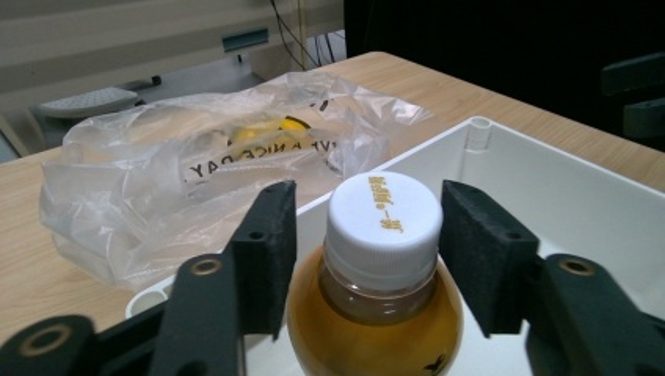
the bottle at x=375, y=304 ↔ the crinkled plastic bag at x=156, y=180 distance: 23 cm
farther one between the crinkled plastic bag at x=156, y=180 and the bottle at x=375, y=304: The crinkled plastic bag
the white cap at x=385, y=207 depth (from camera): 8 cm
